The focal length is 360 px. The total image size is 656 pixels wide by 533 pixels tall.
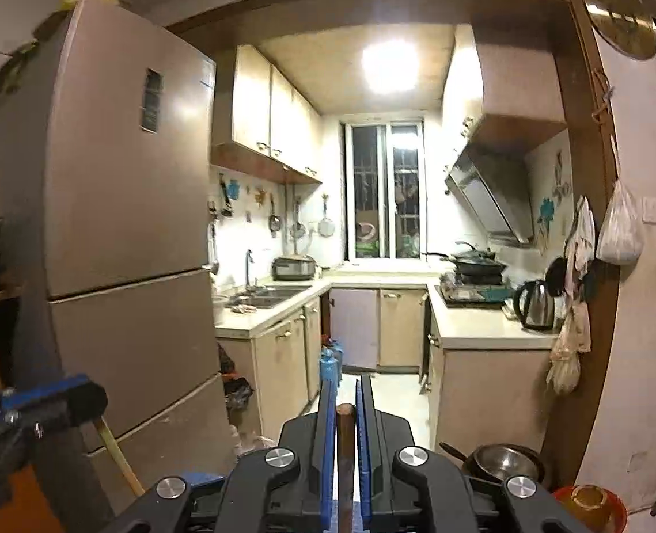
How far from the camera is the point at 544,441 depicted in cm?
123.6

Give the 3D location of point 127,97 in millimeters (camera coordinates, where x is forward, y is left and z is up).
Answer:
(688, 485, 417)

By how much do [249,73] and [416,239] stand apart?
2170mm

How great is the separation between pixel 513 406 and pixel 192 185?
1.458 metres

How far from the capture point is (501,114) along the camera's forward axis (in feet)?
3.852

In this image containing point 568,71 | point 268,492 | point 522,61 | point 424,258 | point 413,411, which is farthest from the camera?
point 424,258

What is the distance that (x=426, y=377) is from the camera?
2586 millimetres

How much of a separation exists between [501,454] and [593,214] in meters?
1.017

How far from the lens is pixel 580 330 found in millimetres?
977

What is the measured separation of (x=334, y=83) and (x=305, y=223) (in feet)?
4.371

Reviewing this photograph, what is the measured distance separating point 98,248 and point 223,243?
1674mm

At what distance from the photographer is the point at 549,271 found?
1058mm

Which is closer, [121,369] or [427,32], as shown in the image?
[121,369]

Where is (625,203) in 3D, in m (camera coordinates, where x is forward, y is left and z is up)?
(0.799, -0.914, 0.220)

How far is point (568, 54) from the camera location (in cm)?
94.0

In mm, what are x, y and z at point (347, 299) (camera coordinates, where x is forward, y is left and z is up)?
(2871, -154, -268)

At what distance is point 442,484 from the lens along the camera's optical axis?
7.2 cm

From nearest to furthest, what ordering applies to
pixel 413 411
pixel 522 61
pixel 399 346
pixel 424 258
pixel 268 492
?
pixel 268 492 → pixel 522 61 → pixel 413 411 → pixel 399 346 → pixel 424 258

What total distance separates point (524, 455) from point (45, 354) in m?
1.667

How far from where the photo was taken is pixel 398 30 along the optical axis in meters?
1.643

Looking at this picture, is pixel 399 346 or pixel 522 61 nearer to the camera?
pixel 522 61

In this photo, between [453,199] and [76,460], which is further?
[453,199]

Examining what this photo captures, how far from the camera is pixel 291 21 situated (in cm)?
119.4
